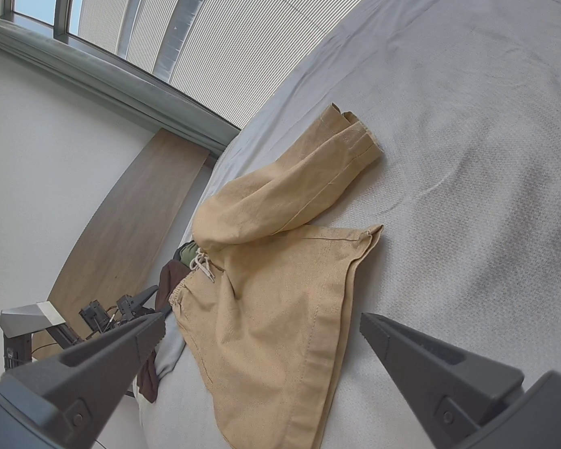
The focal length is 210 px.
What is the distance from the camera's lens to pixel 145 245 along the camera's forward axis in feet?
3.049

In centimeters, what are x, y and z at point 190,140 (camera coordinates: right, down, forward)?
(-60.3, -56.4, 127.2)

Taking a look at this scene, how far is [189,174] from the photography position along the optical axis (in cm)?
121.6

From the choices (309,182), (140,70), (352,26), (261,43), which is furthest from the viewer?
(140,70)

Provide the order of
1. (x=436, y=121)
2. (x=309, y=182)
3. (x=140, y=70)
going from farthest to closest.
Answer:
(x=140, y=70) → (x=309, y=182) → (x=436, y=121)

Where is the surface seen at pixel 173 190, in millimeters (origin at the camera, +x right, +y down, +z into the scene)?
(-626, -198, 1126)

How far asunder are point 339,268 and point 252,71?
1.217m

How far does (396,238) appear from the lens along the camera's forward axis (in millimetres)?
143

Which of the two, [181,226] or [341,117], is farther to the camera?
[181,226]

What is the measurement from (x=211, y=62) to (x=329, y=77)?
0.939m

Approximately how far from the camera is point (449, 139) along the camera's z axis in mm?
129

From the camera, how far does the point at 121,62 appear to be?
902 millimetres

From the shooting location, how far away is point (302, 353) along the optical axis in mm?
150

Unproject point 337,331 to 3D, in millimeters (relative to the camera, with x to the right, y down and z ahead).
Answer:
(38, 70, 129)

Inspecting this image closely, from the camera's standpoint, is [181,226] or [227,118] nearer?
[181,226]

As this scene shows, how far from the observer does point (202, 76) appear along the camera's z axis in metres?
1.013

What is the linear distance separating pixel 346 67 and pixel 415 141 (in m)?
0.305

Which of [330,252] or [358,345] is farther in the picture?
[330,252]

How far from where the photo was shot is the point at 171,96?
1.033 m

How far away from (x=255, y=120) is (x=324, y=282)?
3.284 ft

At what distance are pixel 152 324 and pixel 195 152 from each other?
1425 millimetres

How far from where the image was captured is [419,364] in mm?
54

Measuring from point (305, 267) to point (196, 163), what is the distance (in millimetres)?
1289
